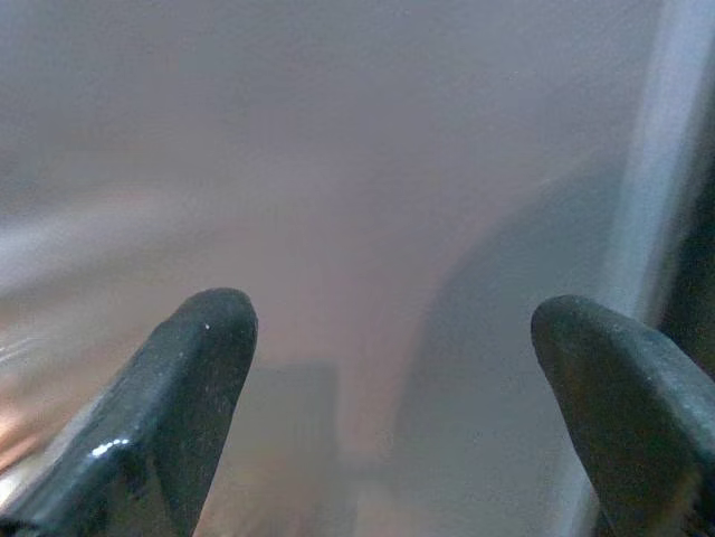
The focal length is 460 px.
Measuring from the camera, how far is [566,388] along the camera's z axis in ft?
0.292

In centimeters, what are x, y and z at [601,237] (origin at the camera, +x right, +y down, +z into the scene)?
(7.8, -1.0, 14.6)

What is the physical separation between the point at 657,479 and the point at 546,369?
34 mm

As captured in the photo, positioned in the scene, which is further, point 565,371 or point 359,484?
point 359,484

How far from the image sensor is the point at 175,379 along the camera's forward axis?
0.064 metres

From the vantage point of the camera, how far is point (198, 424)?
70mm

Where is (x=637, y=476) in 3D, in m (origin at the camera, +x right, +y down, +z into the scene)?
(0.042, 0.031, 0.068)

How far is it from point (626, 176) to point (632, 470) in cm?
10.0

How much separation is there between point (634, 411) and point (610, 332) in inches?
0.54

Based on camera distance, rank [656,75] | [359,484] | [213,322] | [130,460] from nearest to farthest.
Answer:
[130,460] < [213,322] < [656,75] < [359,484]

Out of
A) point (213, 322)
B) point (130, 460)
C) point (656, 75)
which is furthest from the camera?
point (656, 75)

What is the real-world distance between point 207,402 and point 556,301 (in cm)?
7.1

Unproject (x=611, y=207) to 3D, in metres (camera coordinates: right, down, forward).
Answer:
(0.080, -0.019, 0.143)

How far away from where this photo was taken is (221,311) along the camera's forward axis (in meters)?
0.085

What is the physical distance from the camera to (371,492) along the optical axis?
26.0 cm

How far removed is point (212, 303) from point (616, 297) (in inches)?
5.24

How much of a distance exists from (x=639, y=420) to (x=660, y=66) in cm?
10.9

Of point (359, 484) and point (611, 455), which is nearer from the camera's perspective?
point (611, 455)

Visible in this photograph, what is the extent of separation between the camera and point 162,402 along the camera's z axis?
0.060 meters

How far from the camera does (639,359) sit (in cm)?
6.9

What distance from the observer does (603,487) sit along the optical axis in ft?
0.246

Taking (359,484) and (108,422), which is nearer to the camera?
(108,422)

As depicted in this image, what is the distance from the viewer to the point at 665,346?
70 mm
